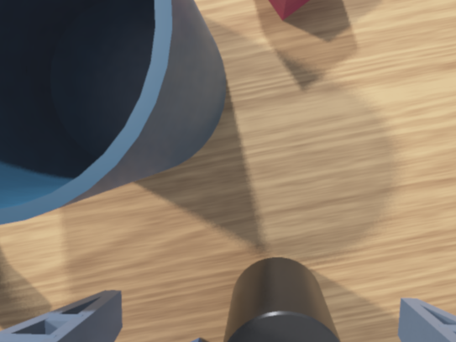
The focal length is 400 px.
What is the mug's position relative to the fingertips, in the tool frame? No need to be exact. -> Head 3 inches left, 3 inches up and 3 inches forward.
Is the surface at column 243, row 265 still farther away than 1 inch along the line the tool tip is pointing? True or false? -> True
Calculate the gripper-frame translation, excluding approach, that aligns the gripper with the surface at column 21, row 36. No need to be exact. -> 3 inches left and 3 inches up.
